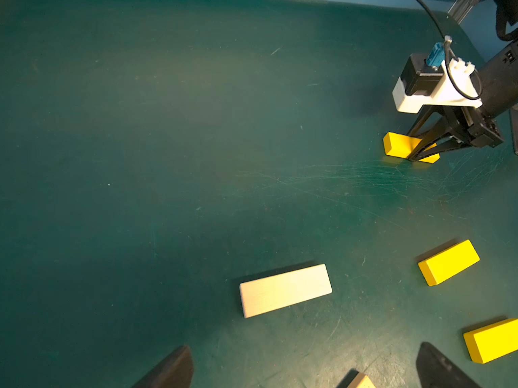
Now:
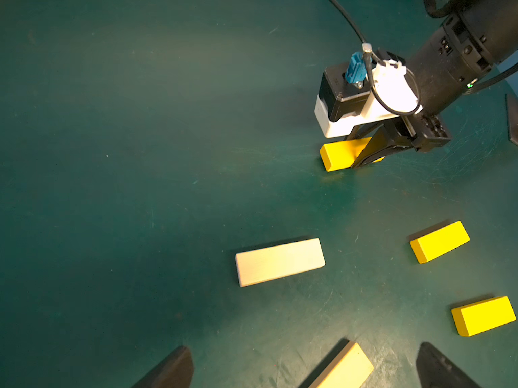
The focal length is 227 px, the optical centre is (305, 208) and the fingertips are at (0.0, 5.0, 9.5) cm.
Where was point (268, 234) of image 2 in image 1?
[272, 261]
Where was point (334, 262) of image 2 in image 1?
[340, 287]
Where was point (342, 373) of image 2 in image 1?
out of view
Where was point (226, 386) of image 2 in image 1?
out of view
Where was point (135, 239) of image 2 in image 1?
[136, 271]
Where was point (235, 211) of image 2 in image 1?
[239, 237]
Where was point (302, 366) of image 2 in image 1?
out of view
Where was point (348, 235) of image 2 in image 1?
[355, 258]
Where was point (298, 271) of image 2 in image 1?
[304, 299]
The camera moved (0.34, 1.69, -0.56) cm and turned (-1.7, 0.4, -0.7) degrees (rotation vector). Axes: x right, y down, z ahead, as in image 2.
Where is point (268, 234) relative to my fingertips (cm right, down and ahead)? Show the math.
Match in image 1: (272, 261)
Lens distortion: small, but non-square pixels can throw off triangulation
Depth by eye ≈ 23.7 cm
Right of the camera = (x − centre x) × depth ÷ focal length = (268 − 305) × 23.7 ÷ 227 = -3.9 cm
Down from the camera = (y − centre y) × depth ÷ focal length = (234 − 208) × 23.7 ÷ 227 = 2.7 cm
From the fingertips = (right, down, depth) − fingertips = (-3.9, 2.7, 23.7) − (0.0, 5.0, 9.5) = (-3.9, -2.3, 14.2) cm
Between the fingers? no
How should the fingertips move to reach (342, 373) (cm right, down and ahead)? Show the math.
Match in image 1: out of view, so can't triangulate
Depth by eye ≈ 20.6 cm
Right of the camera ≈ 3.4 cm
Down from the camera ≈ 14.0 cm
From the fingertips = (right, down, depth) − fingertips = (3.4, 14.0, 20.6) − (0.0, 5.0, 9.5) = (3.4, 9.0, 11.1) cm
Between the fingers? no
